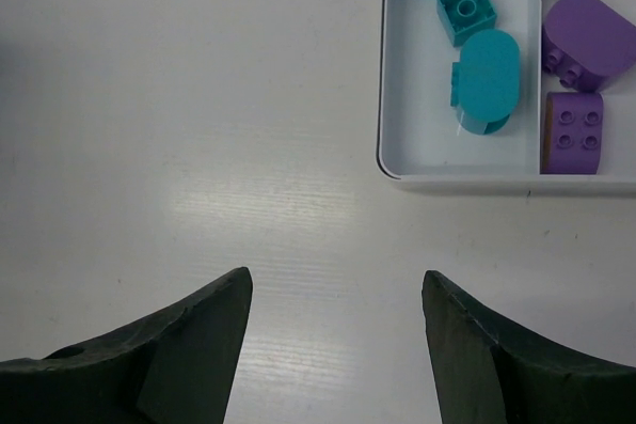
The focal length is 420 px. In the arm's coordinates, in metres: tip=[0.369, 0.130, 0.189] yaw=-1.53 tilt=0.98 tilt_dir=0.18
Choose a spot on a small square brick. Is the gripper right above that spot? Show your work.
Small square brick: at (466, 11)
Going straight down, the gripper lands at: (395, 272)
Error right in the image ~ 0.058 m
Error up in the image ~ 0.188 m
Image right, in the arm's axes = (cos(yaw), sin(yaw)) = (cos(-1.53), sin(-1.53)) = (0.041, -0.999)
Image up, in the arm's axes = (-sin(yaw), cos(yaw)) = (0.999, 0.041)
Move = error right * image right + error up * image up = 0.058 * (0.041, -0.999) + 0.188 * (0.999, 0.041) = (0.190, -0.050) m
Goal = tip + move = (0.369, 0.130) + (0.190, -0.050) = (0.559, 0.080) m
Distance to move = sqrt(0.190**2 + (-0.050)**2) = 0.196 m
Lined up (within 0.02 m)? 0.196 >= 0.02, so no
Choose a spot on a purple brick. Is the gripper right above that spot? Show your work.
Purple brick: at (573, 134)
Going straight down, the gripper lands at: (395, 272)
Error right in the image ~ 0.123 m
Error up in the image ~ 0.091 m
Image right, in the arm's axes = (cos(yaw), sin(yaw)) = (cos(-1.53), sin(-1.53)) = (0.041, -0.999)
Image up, in the arm's axes = (-sin(yaw), cos(yaw)) = (0.999, 0.041)
Move = error right * image right + error up * image up = 0.123 * (0.041, -0.999) + 0.091 * (0.999, 0.041) = (0.096, -0.119) m
Goal = tip + move = (0.369, 0.130) + (0.096, -0.119) = (0.465, 0.011) m
Distance to move = sqrt(0.096**2 + (-0.119)**2) = 0.153 m
Lined up (within 0.02 m)? 0.153 >= 0.02, so no
